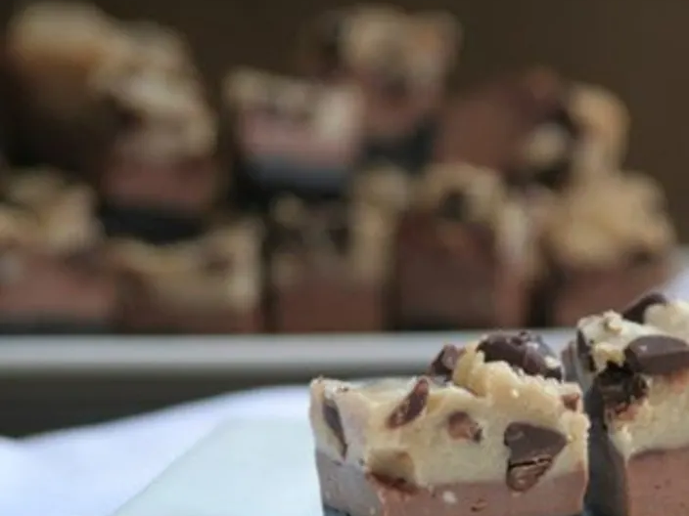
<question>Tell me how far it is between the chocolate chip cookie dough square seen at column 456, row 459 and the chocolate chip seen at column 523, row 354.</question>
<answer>0.8 inches</answer>
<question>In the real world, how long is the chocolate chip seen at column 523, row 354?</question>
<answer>0.5 inches</answer>
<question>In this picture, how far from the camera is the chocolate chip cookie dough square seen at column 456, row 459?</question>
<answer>16.4 inches</answer>
